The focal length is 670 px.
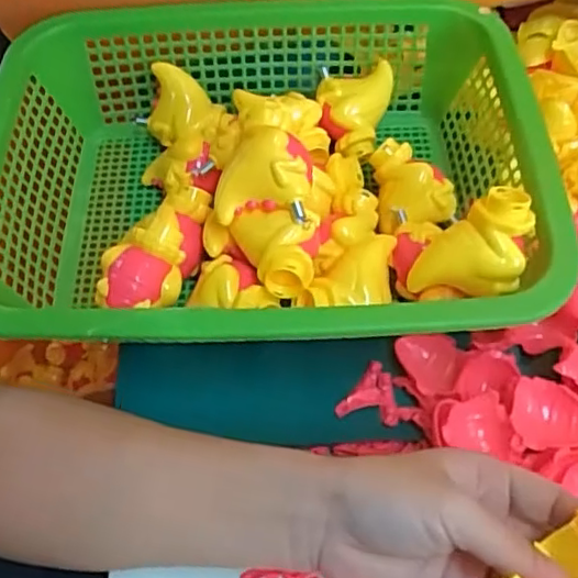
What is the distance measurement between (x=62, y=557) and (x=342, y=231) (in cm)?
24.3

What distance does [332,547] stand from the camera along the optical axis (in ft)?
1.02

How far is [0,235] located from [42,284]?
1.95 inches

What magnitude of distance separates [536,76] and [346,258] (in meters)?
0.22

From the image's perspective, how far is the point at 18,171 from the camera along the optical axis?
0.43m

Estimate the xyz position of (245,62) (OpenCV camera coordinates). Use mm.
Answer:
(-33, -173, 499)

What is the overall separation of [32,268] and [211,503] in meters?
0.20

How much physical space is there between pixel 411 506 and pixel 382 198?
0.741ft

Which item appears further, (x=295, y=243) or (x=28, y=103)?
(x=28, y=103)

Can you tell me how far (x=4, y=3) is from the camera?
0.49 meters

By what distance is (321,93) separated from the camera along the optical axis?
1.605 feet

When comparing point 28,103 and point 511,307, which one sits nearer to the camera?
point 511,307

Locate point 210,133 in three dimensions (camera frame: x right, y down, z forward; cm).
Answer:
(-5.6, -11.0, 46.5)

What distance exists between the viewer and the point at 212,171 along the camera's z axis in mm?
448

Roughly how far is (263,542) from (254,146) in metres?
0.21

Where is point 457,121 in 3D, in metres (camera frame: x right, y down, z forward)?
(0.125, -0.126, 0.498)

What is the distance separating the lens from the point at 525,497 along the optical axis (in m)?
0.33

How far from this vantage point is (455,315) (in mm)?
347

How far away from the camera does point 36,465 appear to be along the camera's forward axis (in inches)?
13.67

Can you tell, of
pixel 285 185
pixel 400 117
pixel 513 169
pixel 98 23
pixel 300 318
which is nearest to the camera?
pixel 300 318

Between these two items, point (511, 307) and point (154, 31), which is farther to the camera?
point (154, 31)

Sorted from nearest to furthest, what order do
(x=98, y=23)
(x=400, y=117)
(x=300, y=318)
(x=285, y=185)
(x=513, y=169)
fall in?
(x=300, y=318) < (x=285, y=185) < (x=513, y=169) < (x=98, y=23) < (x=400, y=117)

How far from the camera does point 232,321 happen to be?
0.35m
